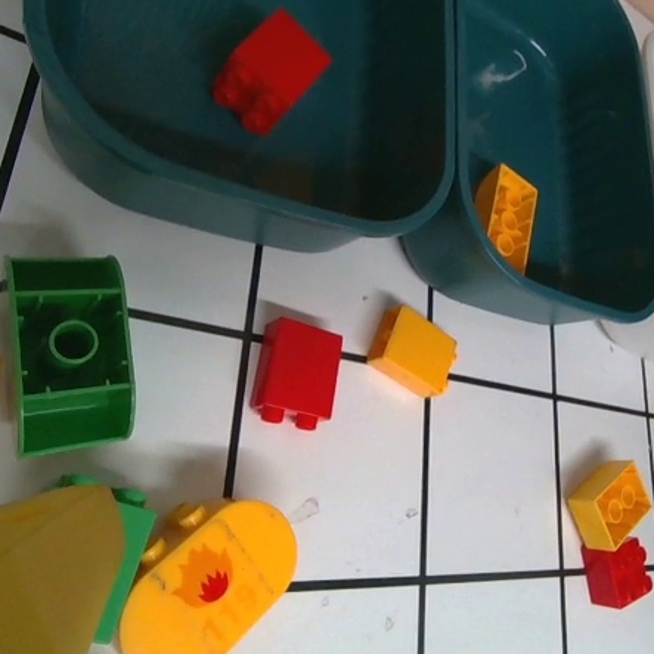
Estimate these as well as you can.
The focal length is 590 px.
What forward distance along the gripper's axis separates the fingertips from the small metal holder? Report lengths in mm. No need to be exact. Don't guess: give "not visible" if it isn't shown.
not visible
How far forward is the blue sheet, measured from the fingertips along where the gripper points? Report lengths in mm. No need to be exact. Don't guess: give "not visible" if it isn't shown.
not visible
Point to an upturned green brick, then give the depth in mm. Don't guess: give "not visible" if it isn't shown.
[70, 352], 184 mm
Find a yellow lego. Give the pixel, then the depth in mm. Don't guess: give "not visible" if it isn't shown.
[505, 214], 342 mm
Is it an upward or downward move in the gripper's image to point at the red lego located at [270, 67]? Don't guess: give "not visible" if it isn't shown.
Up.
